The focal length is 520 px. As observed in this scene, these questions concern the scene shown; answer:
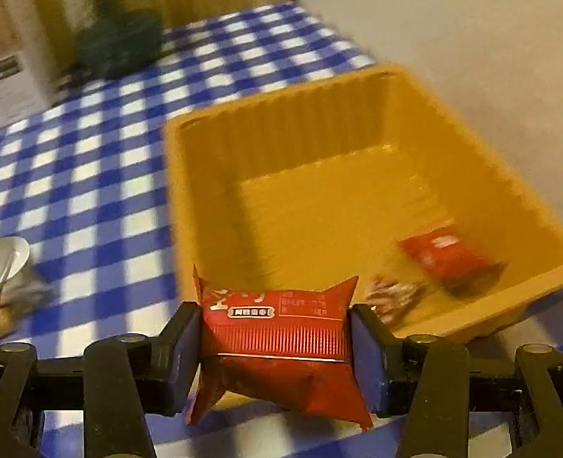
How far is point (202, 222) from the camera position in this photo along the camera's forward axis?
0.351 m

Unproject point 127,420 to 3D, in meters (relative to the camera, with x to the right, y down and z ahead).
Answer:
(-0.022, 0.028, 0.069)

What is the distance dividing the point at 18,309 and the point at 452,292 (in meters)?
0.321

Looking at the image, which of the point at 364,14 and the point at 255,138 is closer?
the point at 255,138

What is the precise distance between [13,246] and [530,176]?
0.360 meters

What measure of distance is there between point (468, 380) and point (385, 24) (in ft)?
1.731

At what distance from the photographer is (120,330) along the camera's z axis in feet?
1.157

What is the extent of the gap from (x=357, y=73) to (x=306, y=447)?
0.307m

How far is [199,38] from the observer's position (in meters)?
0.737

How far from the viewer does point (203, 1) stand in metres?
0.763

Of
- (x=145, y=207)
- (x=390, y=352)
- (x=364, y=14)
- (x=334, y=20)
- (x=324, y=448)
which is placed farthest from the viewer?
(x=334, y=20)

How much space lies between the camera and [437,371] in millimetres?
85

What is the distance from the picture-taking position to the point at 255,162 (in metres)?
0.450

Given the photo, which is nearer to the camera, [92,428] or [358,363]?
[92,428]

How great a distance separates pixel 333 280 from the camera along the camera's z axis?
14.08 inches

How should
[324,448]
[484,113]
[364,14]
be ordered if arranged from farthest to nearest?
[364,14], [484,113], [324,448]

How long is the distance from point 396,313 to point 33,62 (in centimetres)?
56.2

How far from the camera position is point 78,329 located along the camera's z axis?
0.359m

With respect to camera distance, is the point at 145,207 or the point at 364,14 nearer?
the point at 145,207

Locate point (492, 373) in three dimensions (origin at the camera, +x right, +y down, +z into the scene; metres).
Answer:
(0.039, 0.027, 0.089)

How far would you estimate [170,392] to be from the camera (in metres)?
0.095

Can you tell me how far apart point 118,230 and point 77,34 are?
35.3 centimetres

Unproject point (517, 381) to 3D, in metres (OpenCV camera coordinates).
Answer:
(0.042, 0.028, 0.084)
